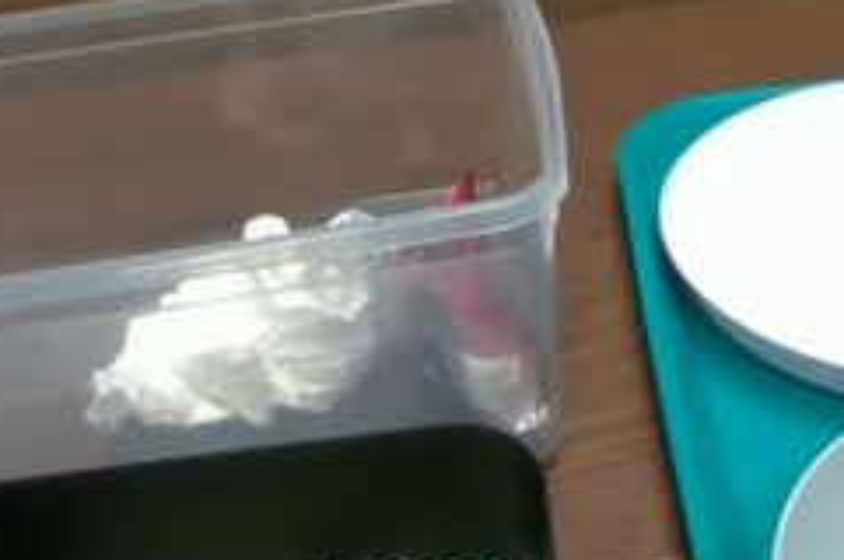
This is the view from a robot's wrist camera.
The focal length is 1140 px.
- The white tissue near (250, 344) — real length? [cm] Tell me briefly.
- The physical length of the white tissue near (250, 344) comes to roughly 6.1cm.
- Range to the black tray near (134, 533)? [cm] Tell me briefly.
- The black tray near (134, 533) sits 28.7cm from the camera.
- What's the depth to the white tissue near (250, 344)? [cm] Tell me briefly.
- The estimated depth of the white tissue near (250, 344) from the camera is 28.3cm.
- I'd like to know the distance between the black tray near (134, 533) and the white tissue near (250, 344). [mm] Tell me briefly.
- Straight-line distance, the black tray near (134, 533) to the white tissue near (250, 344): 58mm.
